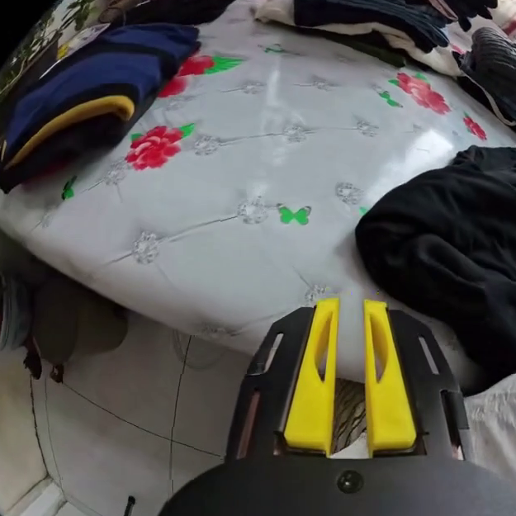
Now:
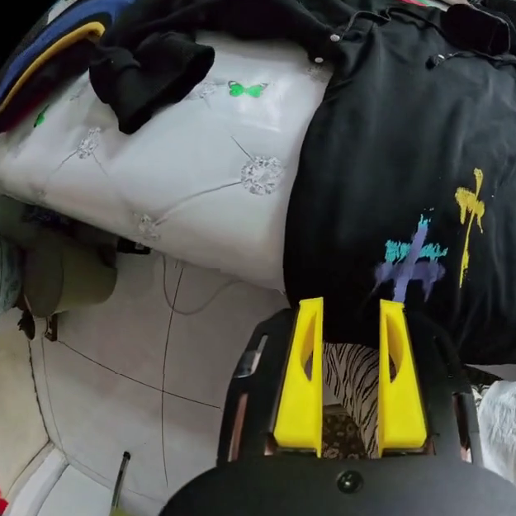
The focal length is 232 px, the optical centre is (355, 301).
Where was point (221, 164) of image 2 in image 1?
[285, 293]
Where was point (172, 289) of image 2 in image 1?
[183, 343]
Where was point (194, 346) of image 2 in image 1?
[204, 399]
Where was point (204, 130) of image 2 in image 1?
[265, 258]
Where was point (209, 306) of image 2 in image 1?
[219, 361]
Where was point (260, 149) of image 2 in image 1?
[314, 280]
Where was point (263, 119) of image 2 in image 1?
[313, 249]
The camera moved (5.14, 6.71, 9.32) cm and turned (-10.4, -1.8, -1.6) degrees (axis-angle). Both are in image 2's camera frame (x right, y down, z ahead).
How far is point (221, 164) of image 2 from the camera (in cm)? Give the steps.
Match in image 1: (285, 293)
Lens distortion: too large to triangulate
Estimated depth ≈ 17.5 cm
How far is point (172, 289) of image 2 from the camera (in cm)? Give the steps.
Match in image 1: (183, 343)
Lens distortion: too large to triangulate
Estimated depth ≈ 93.9 cm
